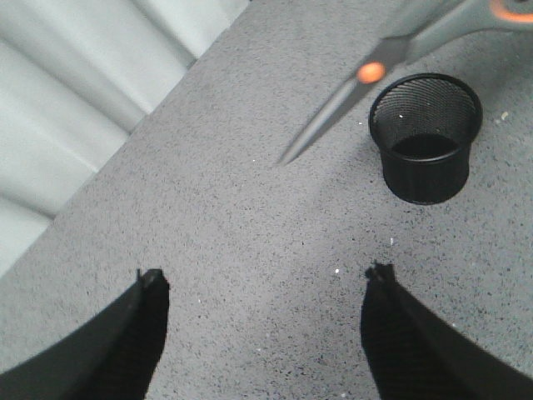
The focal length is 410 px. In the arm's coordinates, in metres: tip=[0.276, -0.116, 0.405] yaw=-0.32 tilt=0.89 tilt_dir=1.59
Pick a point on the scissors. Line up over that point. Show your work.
Scissors: pixel (425, 25)
Going straight down, the gripper lands at: (378, 364)
Error right in the image ≈ 0.061 m
Error up in the image ≈ 0.140 m
Image right, in the arm's axes = (cos(yaw), sin(yaw)) = (cos(-0.32), sin(-0.32)) = (0.949, -0.315)
Image up, in the arm's axes = (-sin(yaw), cos(yaw)) = (0.315, 0.949)
Move = error right * image right + error up * image up = 0.061 * (0.949, -0.315) + 0.140 * (0.315, 0.949) = (0.102, 0.114) m
Goal = tip + move = (0.276, -0.116) + (0.102, 0.114) = (0.378, -0.002) m
Length of the move = sqrt(0.102^2 + 0.114^2) = 0.153 m
Lined up before moving (within 0.02 m)? 0.153 >= 0.02, so no
